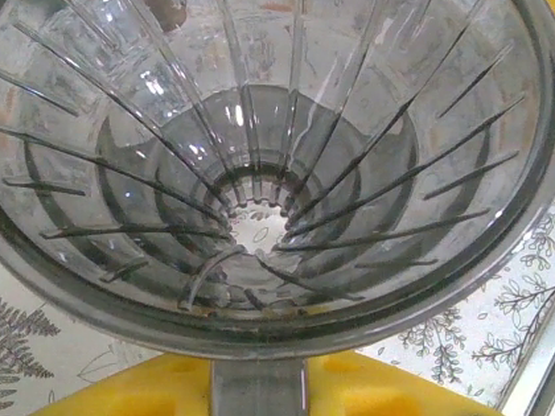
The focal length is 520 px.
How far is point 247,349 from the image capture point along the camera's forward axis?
64 millimetres

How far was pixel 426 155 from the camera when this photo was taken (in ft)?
0.37

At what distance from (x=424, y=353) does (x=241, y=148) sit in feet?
0.54

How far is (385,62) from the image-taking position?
12.1cm

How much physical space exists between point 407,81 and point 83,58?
0.241 feet

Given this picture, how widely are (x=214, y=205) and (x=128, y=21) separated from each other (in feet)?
0.18

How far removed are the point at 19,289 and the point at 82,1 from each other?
176mm

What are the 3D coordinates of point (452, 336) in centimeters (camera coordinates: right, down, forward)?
(8.6, 6.3, 26.3)

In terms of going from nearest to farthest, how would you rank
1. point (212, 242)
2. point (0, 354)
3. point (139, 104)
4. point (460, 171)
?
point (460, 171), point (139, 104), point (212, 242), point (0, 354)

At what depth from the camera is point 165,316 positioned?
0.07 m

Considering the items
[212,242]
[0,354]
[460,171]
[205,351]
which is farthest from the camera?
[0,354]

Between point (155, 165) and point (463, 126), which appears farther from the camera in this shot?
point (155, 165)

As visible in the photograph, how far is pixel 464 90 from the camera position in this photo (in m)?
0.10

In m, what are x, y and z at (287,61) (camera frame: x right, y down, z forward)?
(0.002, -0.038, 0.132)

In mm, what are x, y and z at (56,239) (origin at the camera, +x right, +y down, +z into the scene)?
(-36, 5, 83)

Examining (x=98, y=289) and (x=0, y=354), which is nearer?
(x=98, y=289)

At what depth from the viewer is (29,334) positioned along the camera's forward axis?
0.23m

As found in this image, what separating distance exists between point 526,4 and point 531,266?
0.758ft

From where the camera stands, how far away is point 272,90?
5.37 inches

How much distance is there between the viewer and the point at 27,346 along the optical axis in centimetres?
23.0

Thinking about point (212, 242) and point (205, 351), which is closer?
point (205, 351)

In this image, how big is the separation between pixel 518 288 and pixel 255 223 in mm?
143

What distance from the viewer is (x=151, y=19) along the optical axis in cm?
11.9
